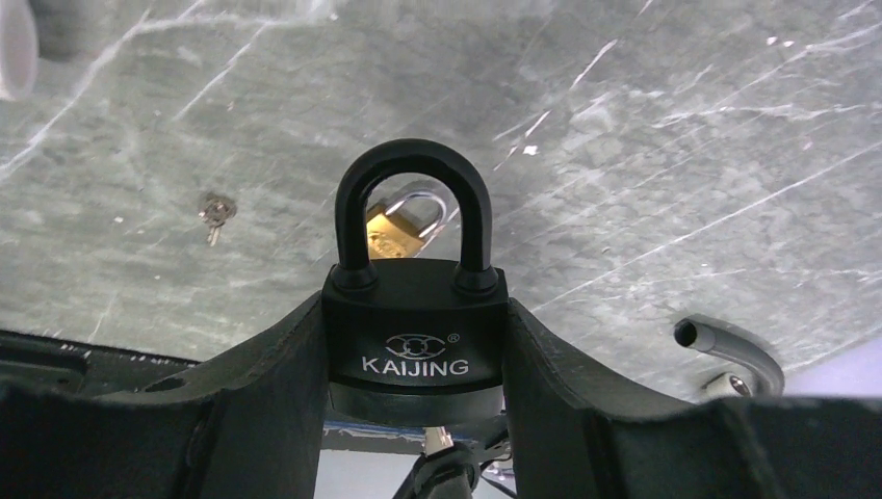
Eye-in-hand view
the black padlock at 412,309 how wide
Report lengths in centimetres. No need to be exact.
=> 5 centimetres.
